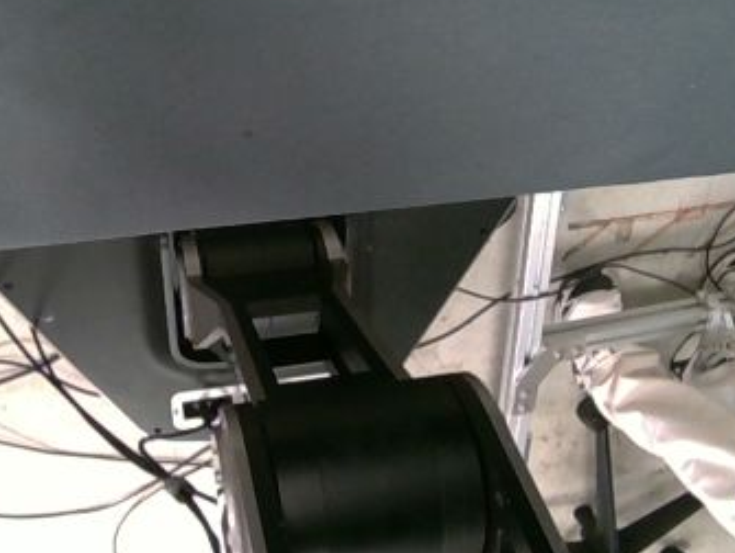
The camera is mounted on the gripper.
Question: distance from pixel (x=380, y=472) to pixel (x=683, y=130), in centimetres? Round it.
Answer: 30

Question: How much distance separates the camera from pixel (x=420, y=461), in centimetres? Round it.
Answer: 51

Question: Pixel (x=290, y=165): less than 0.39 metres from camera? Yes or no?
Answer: yes

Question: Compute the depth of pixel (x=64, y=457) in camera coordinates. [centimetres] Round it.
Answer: 137

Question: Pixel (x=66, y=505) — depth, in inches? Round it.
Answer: 56

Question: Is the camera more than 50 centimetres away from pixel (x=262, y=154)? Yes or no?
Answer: no

